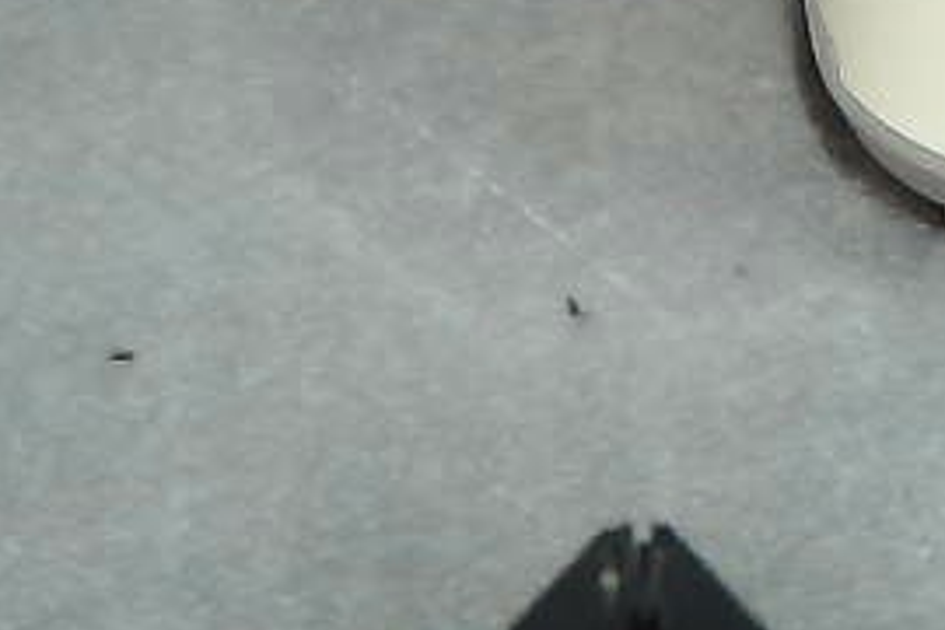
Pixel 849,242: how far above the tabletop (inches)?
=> 0.0 in.
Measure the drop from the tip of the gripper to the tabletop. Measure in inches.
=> 2.8 in.
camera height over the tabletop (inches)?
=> 7.2 in.
